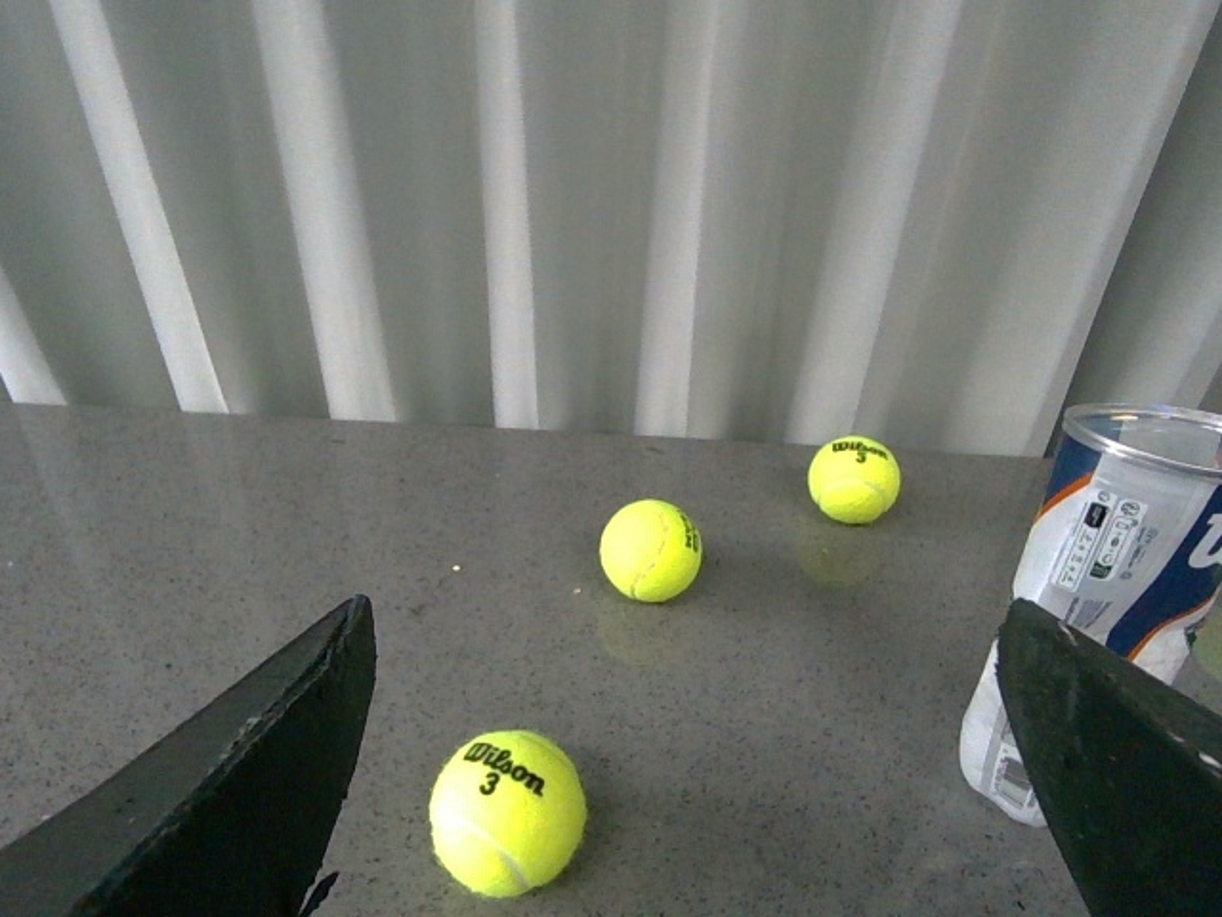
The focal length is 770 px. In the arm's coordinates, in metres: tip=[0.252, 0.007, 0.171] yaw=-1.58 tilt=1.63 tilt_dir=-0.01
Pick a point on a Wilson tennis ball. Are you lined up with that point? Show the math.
Wilson tennis ball: pixel (506, 810)
Where the gripper would land if it went straight down: below the picture
Gap right in the picture ≈ -0.045 m
Gap up in the picture ≈ 0.136 m
Picture right, in the arm's axes = (cos(yaw), sin(yaw)) = (cos(-1.58), sin(-1.58)) = (-0.009, -1.000)
Picture up, in the arm's axes = (-sin(yaw), cos(yaw)) = (1.000, -0.009)
Move = gap right · picture right + gap up · picture up = -0.045 · (-0.009, -1.000) + 0.136 · (1.000, -0.009) = (0.136, 0.044) m
Target = tip + move = (0.252, 0.007) + (0.136, 0.044) = (0.388, 0.051) m
Distance to move = √(0.136² + 0.044²) = 0.143 m
Lined up (within 0.02 m)? 0.143 ≥ 0.02, so no
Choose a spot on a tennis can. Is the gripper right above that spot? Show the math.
Tennis can: pixel (1108, 572)
Where the gripper would land if it went straight down: below the picture
Gap right in the picture ≈ 0.197 m
Gap up in the picture ≈ 0.175 m
Picture right, in the arm's axes = (cos(yaw), sin(yaw)) = (cos(-1.58), sin(-1.58)) = (-0.009, -1.000)
Picture up, in the arm's axes = (-sin(yaw), cos(yaw)) = (1.000, -0.009)
Move = gap right · picture right + gap up · picture up = 0.197 · (-0.009, -1.000) + 0.175 · (1.000, -0.009) = (0.173, -0.199) m
Target = tip + move = (0.252, 0.007) + (0.173, -0.199) = (0.425, -0.192) m
Distance to move = √(0.173² + (-0.199)²) = 0.264 m
Lined up (within 0.02 m)? 0.264 ≥ 0.02, so no
